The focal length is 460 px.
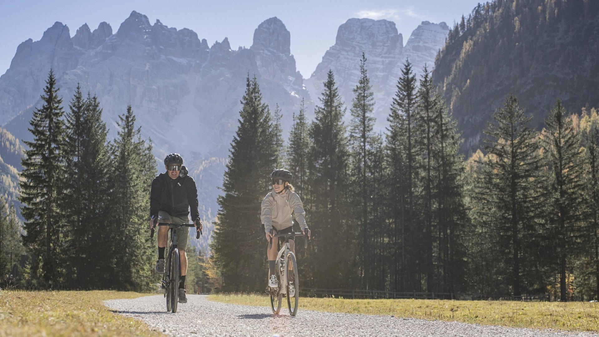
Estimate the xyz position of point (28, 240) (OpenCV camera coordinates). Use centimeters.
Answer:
(-1760, 470, 2998)

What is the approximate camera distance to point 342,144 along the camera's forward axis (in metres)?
38.2

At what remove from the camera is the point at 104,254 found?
99.7 feet

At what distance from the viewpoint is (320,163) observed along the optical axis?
37.7 metres

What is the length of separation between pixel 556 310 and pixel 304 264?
22.5 m

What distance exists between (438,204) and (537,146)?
831cm

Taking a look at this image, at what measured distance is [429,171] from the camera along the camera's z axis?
117ft

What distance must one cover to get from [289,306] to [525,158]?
1210 inches

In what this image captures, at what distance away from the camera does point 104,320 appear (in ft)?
16.8

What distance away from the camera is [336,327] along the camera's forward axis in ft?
24.3

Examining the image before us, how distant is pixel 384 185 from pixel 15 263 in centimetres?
4287

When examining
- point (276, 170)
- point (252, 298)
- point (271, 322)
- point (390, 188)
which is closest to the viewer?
point (271, 322)

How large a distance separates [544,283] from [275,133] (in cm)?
2369

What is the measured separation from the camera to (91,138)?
33.7 m

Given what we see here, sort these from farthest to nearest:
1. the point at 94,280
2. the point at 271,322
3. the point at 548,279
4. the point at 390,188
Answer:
the point at 390,188 > the point at 548,279 > the point at 94,280 > the point at 271,322

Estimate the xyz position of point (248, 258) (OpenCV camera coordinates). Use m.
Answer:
(-3.67, 6.48, 33.22)

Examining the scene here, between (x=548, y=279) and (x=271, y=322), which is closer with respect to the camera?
(x=271, y=322)

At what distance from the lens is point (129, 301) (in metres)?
15.0

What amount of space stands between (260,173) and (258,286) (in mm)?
7984

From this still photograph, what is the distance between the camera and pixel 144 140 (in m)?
43.4

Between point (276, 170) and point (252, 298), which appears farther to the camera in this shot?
point (252, 298)

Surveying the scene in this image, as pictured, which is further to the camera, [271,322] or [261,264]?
[261,264]

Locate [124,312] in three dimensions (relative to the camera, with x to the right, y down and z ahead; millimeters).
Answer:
(-3208, 2641, 8477)
